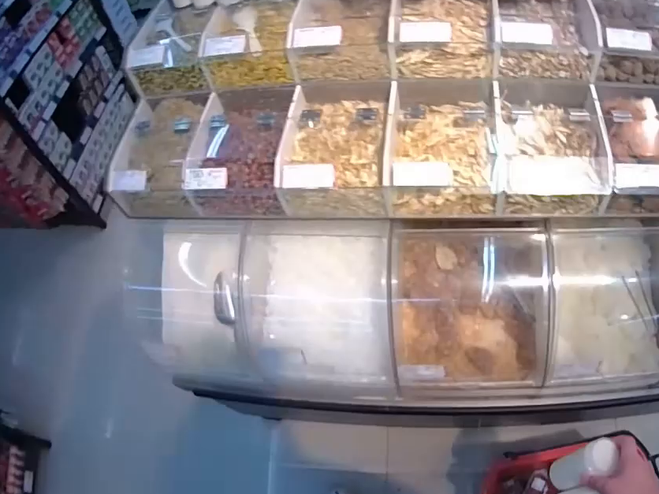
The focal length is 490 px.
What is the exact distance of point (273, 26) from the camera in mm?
951

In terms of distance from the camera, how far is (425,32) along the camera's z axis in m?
0.81

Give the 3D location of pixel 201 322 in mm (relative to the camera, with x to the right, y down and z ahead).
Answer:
(-308, 178, 1116)

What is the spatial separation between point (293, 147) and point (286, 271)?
11.62 inches

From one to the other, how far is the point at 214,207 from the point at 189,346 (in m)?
0.35

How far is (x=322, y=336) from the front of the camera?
1027 millimetres

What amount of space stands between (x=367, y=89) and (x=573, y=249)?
56.4 centimetres

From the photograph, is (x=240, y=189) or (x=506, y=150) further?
(x=240, y=189)

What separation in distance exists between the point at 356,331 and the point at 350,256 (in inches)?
6.41

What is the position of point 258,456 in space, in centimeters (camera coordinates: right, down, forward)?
(-46.5, 121.4, 264.1)

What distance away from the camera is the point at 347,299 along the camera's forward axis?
3.407ft

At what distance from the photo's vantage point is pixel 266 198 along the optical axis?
920 mm

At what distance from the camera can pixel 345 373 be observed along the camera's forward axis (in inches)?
38.97

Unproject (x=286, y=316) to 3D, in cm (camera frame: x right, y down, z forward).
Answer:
(-9.7, 15.0, 104.8)

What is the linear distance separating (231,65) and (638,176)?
802 millimetres

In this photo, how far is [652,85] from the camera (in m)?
0.77

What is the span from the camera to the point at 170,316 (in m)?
1.14

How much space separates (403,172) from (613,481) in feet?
1.95

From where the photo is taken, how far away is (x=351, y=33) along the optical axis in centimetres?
95.6
